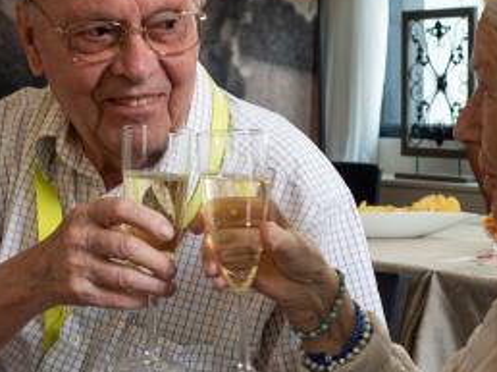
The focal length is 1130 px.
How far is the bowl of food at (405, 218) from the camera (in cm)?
327.9
